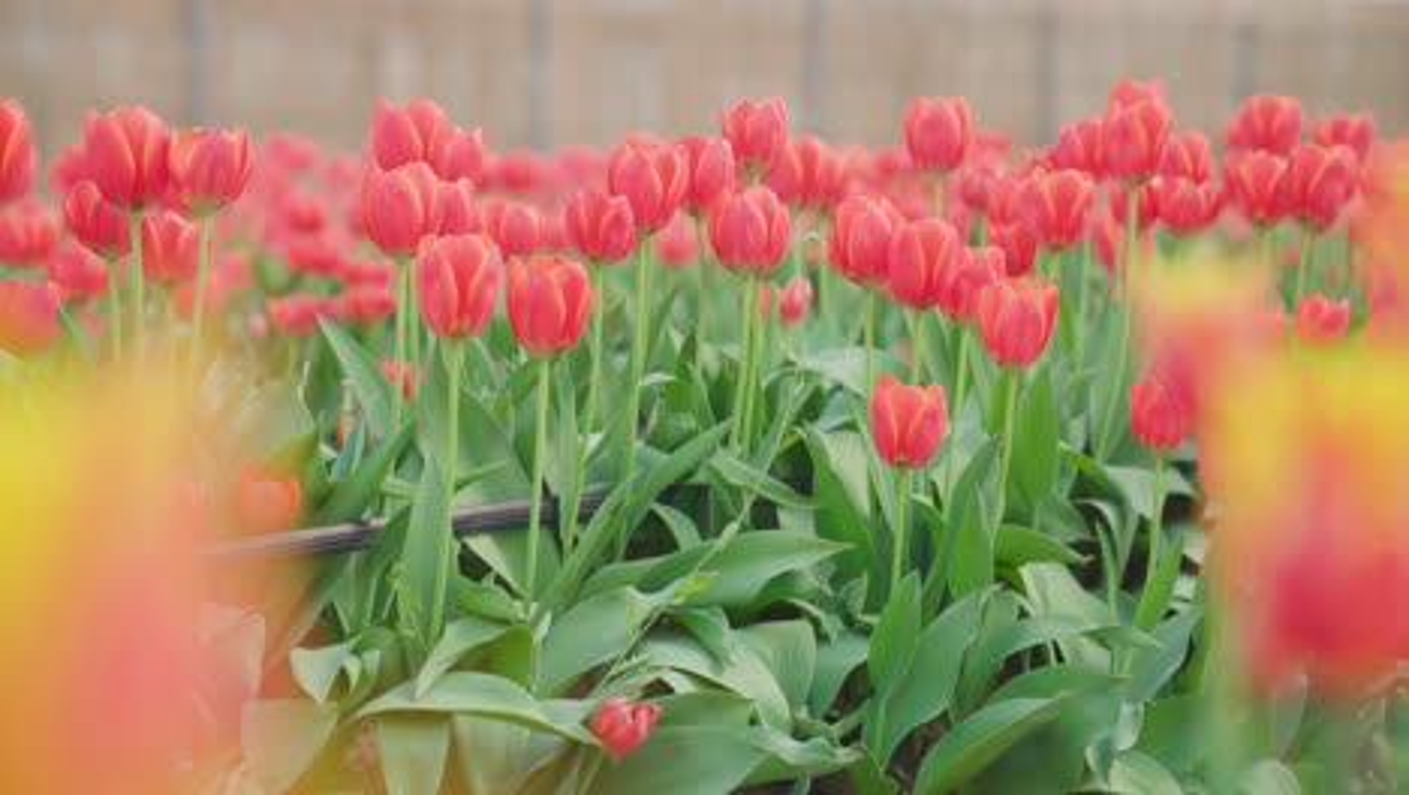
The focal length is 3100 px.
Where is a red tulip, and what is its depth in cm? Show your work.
Location: (459, 284)
Opposite edges: (453, 338), (465, 236)
Size in pixels = √((465 - 453)² + (338 - 236)²) = 103 px
Physical size ≈ 6.2 cm
Distance = focal length · physical size / size in pixels = 3100 · 6.2 / 103 = 186.6 cm
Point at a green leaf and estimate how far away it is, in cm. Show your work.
Location: (486, 703)
Opposite edges: (365, 706), (585, 715)
Size in pixels = √((585 - 365)² + (715 - 706)²) = 220 px
Physical size ≈ 12.9 cm
Distance = focal length · physical size / size in pixels = 3100 · 12.9 / 220 = 181.8 cm
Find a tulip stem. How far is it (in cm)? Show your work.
Location: (450, 486)
Opposite edges: (438, 639), (453, 341)
Size in pixels = √((453 - 438)² + (639 - 341)²) = 298 px
Physical size ≈ 18.3 cm
Distance = focal length · physical size / size in pixels = 3100 · 18.3 / 298 = 190.4 cm
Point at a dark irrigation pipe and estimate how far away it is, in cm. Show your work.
Location: (377, 525)
Opposite edges: (203, 555), (603, 501)
Size in pixels = √((603 - 203)² + (555 - 501)²) = 404 px
Physical size ≈ 25.4 cm
Distance = focal length · physical size / size in pixels = 3100 · 25.4 / 404 = 194.9 cm
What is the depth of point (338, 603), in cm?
197.0
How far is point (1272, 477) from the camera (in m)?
1.023
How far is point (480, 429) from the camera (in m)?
2.158
